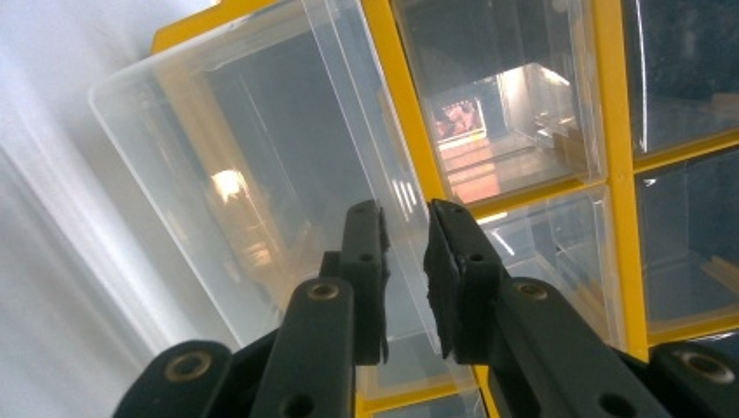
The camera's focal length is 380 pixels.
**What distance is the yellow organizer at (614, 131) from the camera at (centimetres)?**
18.0

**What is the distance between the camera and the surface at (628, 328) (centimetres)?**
21.8

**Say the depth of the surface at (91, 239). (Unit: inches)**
4.1

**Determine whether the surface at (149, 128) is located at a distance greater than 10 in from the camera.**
Nope.

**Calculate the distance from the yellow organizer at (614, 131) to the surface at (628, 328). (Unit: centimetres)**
11.8

